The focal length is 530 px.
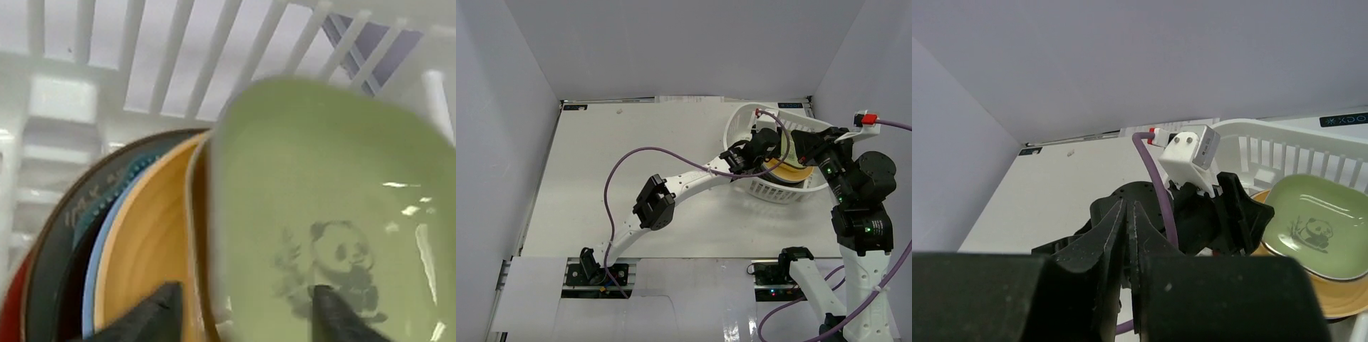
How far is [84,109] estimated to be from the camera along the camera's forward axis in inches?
11.87

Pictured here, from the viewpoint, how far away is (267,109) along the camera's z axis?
231mm

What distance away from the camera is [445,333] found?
22.0cm

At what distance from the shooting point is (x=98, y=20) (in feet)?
0.912

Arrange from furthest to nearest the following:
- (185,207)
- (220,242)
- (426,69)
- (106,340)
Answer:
(426,69) → (185,207) → (220,242) → (106,340)

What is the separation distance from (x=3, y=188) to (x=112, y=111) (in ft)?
0.249

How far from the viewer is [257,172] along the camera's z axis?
0.222 m

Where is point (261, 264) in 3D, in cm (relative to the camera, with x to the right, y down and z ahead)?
(1.3, 3.5, 19.8)

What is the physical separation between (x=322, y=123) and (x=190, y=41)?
0.098 metres

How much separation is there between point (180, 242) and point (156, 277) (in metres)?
0.019

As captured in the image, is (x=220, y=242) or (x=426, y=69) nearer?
(x=220, y=242)

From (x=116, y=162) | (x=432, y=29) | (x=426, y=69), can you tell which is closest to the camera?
(x=116, y=162)

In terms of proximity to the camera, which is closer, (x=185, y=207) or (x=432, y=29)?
(x=185, y=207)

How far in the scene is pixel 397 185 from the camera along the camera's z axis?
0.819 ft

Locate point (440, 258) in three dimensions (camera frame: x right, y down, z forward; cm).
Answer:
(9.9, 4.1, 23.8)

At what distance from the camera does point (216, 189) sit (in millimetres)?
202

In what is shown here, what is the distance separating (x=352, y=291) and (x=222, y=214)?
0.064 m

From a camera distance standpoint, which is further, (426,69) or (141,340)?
(426,69)

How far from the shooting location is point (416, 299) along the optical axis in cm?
22.5

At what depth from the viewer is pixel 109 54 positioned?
0.965 ft

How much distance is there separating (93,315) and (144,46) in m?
0.163

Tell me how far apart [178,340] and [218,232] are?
4.8 centimetres

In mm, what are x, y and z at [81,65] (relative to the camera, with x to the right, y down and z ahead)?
(-77, -55, 295)
